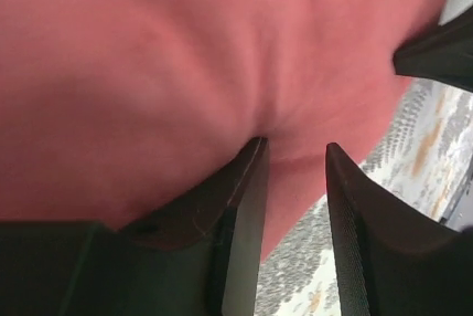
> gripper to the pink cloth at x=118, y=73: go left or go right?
left
